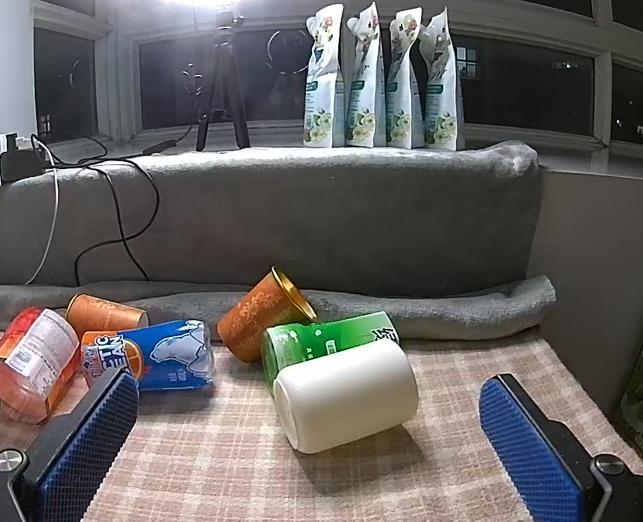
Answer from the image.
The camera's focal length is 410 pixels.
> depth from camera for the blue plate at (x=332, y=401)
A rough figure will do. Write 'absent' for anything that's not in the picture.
absent
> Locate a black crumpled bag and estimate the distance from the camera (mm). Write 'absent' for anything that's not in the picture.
absent
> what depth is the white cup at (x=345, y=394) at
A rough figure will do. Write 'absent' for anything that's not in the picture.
280 mm
